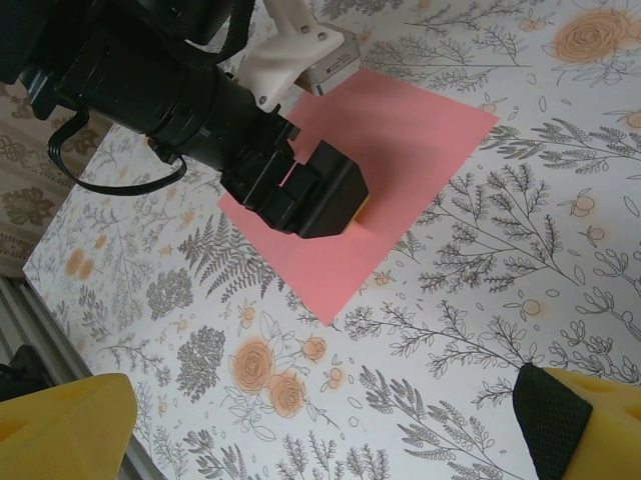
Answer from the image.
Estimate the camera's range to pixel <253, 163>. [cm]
Looks like 24.7 centimeters.
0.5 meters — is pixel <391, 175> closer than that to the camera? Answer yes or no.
Yes.
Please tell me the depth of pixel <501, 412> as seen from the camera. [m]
That's 0.210 meters.
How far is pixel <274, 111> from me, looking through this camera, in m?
Its depth is about 0.246 meters.
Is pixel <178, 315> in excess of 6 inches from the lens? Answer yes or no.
Yes.
